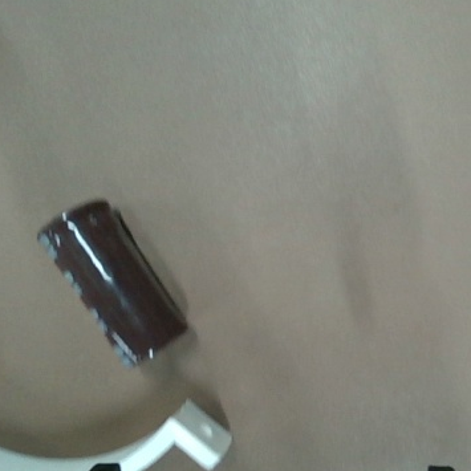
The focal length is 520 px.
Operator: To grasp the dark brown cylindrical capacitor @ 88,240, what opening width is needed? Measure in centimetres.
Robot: Probably around 3 cm.
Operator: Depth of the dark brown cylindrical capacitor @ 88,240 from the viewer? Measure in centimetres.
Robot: Maybe 19 cm.
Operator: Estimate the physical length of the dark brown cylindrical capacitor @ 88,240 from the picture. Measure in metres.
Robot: 0.06 m or so.
